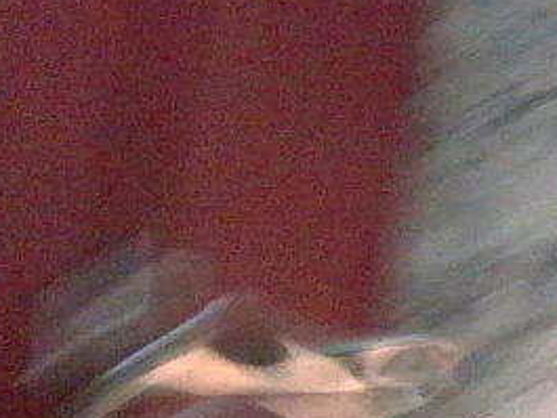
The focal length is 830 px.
Along the camera's viewing axis, the spot at pixel (406,26) is 19.3 cm out.
The spot at pixel (387,49) and the spot at pixel (366,22) sit about 0.9 cm from each other.
The estimated depth of the spot at pixel (457,150) from the camera is 19.2 cm.
Along the camera's viewing axis, the spot at pixel (476,38) is 19.1 cm out.
The spot at pixel (387,49) is at a depth of 19.0 cm.
The actual distance between the spot at pixel (335,112) and the spot at pixel (457,150) is close to 3.2 cm.
Straight-line distance, the spot at pixel (406,26) to the spot at pixel (524,242): 5.8 cm.
